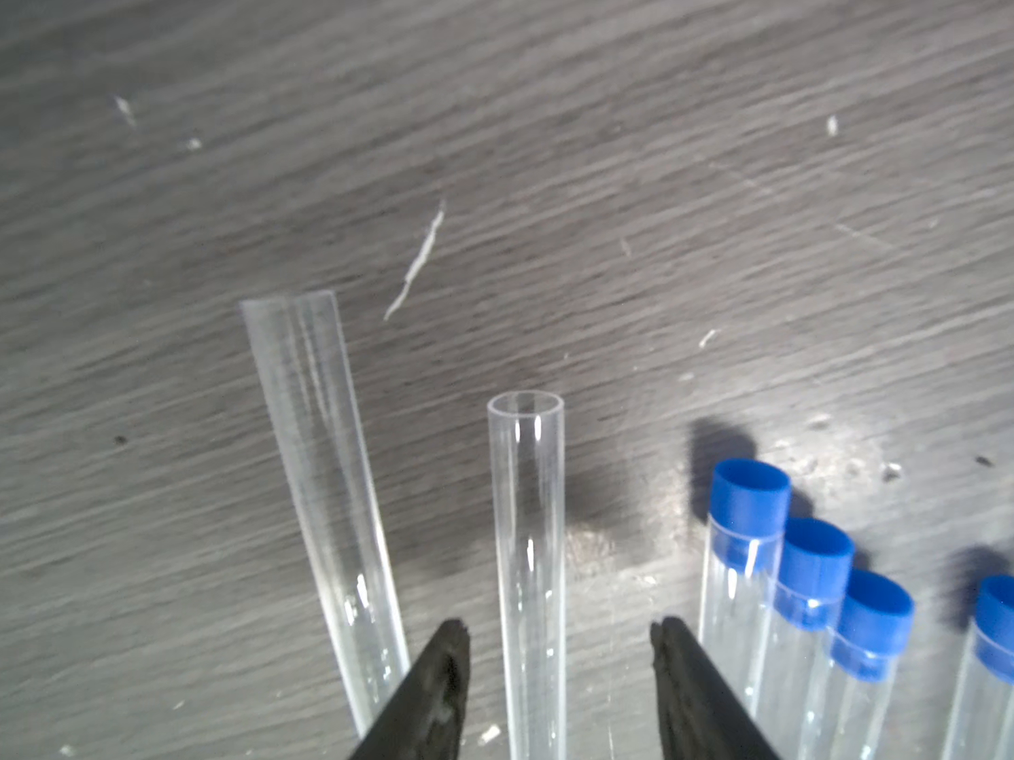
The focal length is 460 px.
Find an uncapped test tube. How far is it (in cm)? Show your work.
Pixel: (529, 524)
Edges: (499, 601), (564, 599)
Apparent size = sqrt((564 - 499)**2 + (601 - 599)**2) = 65 px
Real size ~ 1.6 cm
Depth = focal length * real size / apparent size = 460 * 1.6 / 65 = 11.3 cm
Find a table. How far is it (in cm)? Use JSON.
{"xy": [100, 206], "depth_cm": 8.7}
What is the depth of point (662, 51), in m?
0.082
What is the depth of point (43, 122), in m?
0.083
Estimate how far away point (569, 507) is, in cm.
10.5
